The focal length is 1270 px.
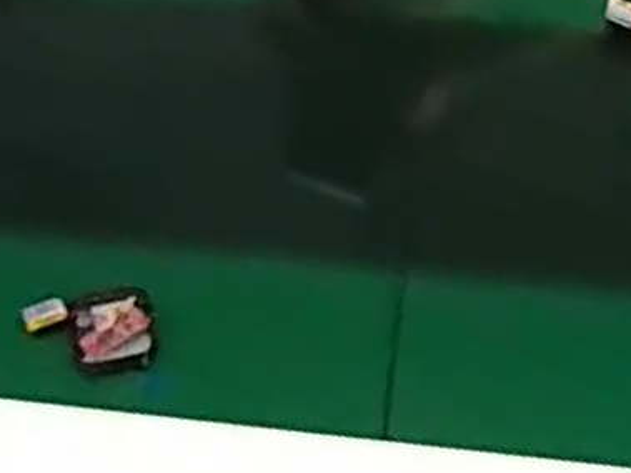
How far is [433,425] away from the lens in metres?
0.596

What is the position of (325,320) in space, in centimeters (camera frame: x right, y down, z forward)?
(0.5, 3.9, 59.9)

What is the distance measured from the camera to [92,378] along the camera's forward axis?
0.579 metres

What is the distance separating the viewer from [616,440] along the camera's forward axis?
59.6 centimetres

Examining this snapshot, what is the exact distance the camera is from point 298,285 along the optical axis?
613 mm

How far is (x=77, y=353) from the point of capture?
0.580m

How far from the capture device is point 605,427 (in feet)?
1.958

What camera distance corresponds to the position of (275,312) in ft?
1.977

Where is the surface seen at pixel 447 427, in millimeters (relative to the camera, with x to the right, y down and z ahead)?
(61, 88, 595)

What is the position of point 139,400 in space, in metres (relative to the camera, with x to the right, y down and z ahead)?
(-0.078, 0.072, 0.574)

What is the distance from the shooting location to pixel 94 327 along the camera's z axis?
0.579m

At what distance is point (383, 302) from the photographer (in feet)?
1.975
